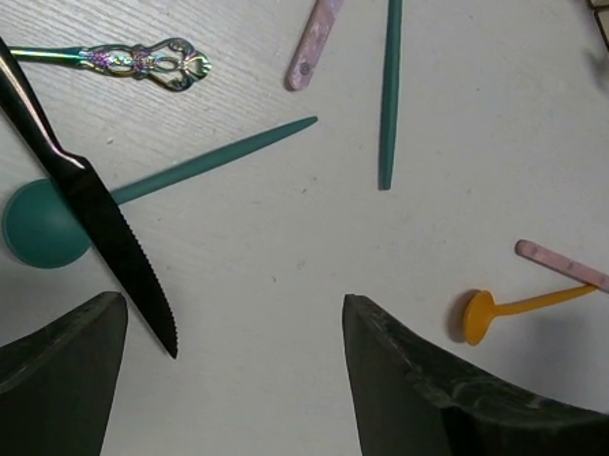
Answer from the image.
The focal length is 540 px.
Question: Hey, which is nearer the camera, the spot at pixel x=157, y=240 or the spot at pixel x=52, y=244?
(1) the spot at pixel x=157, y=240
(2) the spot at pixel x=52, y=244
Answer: 2

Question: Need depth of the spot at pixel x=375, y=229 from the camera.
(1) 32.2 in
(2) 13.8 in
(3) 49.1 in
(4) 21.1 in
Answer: 2

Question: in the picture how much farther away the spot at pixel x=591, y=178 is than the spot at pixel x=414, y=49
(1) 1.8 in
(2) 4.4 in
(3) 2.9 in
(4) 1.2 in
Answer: 2

